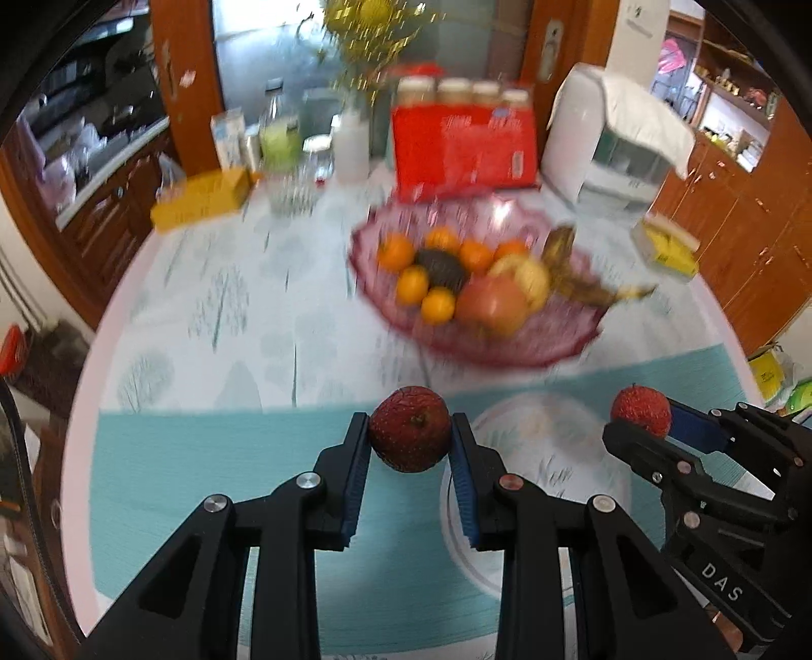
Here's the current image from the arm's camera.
Operator: Planning a pinch grasp: is the dark red bumpy fruit narrower than the 5 centimetres finger gap? Reply YES or NO.
Robot: YES
Operator: Depth of the teal placemat from the viewer? Roughly is fine. Don't use digits.
Robot: twenty-two centimetres
